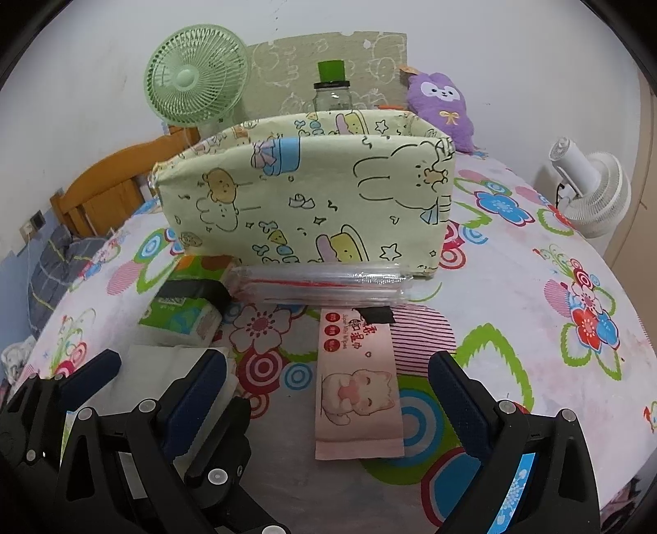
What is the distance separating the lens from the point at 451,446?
90mm

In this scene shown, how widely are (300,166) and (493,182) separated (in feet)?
1.088

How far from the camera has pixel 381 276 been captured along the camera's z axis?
5.75 inches

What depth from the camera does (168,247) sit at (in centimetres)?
24.5

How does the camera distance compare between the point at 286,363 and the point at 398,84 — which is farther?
the point at 398,84

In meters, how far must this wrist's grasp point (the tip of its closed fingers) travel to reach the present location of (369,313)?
0.035

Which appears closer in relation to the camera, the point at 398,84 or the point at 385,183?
the point at 385,183

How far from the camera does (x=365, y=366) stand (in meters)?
0.120

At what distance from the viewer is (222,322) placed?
16.2 centimetres

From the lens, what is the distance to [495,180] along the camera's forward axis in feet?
0.998

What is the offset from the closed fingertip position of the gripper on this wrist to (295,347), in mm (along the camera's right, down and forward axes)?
(-19, 2, 14)

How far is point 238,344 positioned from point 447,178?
155 millimetres

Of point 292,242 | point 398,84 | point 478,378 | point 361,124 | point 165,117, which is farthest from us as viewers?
point 398,84

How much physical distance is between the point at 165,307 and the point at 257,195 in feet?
0.308

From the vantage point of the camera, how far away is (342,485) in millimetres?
85

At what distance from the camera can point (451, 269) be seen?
0.175 metres

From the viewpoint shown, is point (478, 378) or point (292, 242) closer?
point (478, 378)

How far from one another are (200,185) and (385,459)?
181mm

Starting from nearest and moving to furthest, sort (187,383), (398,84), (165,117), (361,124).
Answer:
(187,383) < (361,124) < (165,117) < (398,84)

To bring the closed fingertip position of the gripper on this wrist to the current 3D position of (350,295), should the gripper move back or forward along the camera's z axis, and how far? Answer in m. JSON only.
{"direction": "forward", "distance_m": 0.020}

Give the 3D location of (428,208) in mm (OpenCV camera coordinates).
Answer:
(58, -41, 132)

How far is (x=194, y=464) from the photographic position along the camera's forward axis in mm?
62

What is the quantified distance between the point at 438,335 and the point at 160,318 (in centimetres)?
17.2

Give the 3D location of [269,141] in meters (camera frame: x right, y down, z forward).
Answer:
(-0.030, -0.073, 0.116)

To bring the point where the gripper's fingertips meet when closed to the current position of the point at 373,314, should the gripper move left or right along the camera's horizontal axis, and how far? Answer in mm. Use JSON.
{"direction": "right", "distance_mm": 27}

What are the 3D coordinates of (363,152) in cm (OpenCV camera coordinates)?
(1.8, -6.4, 11.3)

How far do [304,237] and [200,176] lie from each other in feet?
0.250
